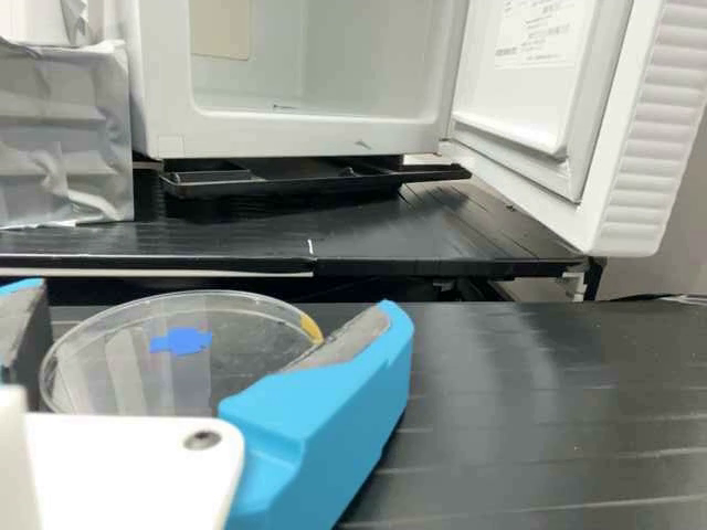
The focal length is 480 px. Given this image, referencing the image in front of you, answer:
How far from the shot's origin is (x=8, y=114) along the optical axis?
29.8cm

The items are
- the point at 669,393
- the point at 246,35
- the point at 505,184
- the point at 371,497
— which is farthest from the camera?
the point at 246,35

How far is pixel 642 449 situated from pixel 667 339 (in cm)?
9.0

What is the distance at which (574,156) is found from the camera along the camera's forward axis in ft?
0.798

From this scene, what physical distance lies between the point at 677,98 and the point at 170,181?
0.983 feet

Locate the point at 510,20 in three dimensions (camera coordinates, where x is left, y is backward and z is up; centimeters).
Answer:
(-11.3, -36.1, 18.1)

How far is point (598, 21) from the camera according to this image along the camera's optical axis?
0.728 ft

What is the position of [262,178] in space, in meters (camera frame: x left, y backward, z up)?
(0.084, -0.423, 0.076)

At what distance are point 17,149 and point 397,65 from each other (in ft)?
1.287

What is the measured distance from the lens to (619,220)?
0.227m

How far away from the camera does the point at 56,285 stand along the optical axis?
0.287 metres

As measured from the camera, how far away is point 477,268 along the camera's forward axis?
1.047 ft

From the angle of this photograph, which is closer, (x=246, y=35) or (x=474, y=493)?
(x=474, y=493)

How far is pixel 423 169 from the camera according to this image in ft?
1.745

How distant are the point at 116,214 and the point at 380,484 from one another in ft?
0.950

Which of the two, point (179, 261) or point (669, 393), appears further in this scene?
point (179, 261)

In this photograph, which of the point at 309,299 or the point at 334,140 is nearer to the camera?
the point at 309,299

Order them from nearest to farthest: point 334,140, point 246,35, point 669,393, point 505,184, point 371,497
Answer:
point 371,497 < point 669,393 < point 505,184 < point 334,140 < point 246,35

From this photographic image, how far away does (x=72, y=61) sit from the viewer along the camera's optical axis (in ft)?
0.993

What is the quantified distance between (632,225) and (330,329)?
15.0cm

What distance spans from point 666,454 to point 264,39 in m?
0.661

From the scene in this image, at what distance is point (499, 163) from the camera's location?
36.3cm

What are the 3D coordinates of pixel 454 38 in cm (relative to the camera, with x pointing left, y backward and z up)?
(-9.8, -49.2, 23.0)
